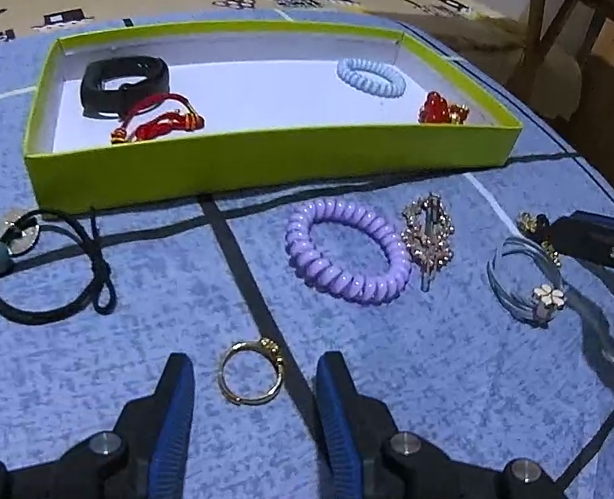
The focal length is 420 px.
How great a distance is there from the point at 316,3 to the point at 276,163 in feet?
2.26

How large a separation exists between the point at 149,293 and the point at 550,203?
0.814ft

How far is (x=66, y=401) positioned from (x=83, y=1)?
30.11 inches

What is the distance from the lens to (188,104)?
0.21 metres

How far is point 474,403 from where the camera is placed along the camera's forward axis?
136 mm

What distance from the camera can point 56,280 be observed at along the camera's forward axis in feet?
0.44

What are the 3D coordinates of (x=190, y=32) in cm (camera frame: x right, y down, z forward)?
(-7.8, -15.4, 25.6)

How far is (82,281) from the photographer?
13.7 cm

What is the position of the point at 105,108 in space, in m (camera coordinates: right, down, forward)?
(-0.110, -0.080, 0.202)

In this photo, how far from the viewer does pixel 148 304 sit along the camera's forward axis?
137 mm

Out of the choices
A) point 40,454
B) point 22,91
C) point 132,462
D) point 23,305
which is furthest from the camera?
point 22,91

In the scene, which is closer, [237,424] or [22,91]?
[237,424]

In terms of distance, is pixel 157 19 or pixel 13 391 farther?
pixel 157 19

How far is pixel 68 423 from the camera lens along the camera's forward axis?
0.10 metres

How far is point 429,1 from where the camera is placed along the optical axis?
38.52 inches

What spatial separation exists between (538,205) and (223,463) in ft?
0.77

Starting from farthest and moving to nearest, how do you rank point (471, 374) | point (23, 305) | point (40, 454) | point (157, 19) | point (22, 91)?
point (157, 19) → point (22, 91) → point (471, 374) → point (23, 305) → point (40, 454)

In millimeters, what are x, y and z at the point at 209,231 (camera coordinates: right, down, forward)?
(-40, -7, 166)

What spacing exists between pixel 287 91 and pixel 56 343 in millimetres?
211

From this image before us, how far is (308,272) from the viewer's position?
0.513 feet

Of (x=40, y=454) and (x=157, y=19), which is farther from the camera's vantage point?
(x=157, y=19)

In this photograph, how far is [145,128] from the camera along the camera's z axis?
195mm

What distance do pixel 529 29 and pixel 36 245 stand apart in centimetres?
93.1
